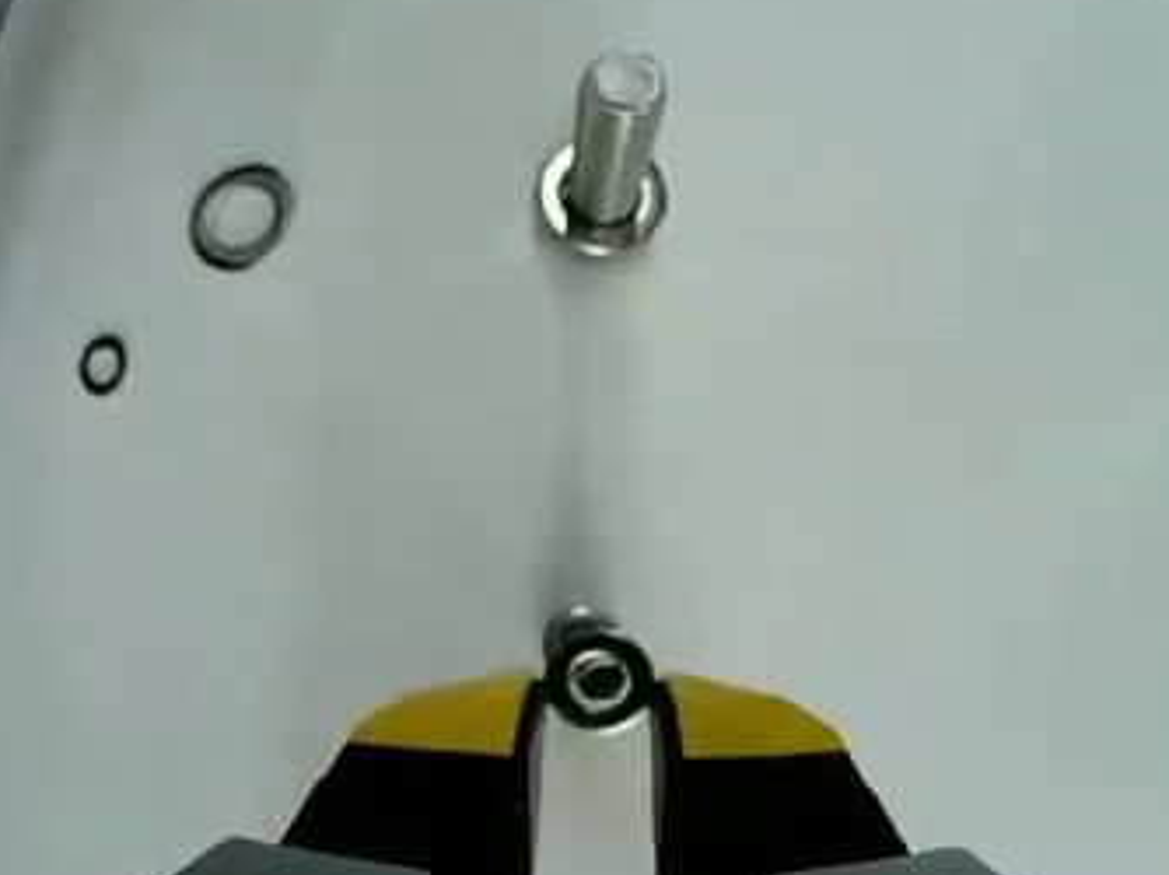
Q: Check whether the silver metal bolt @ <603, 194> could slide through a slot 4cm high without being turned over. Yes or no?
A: No
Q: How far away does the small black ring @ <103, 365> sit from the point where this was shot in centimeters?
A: Approximately 19.2cm
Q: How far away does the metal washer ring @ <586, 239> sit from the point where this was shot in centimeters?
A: Approximately 19.6cm
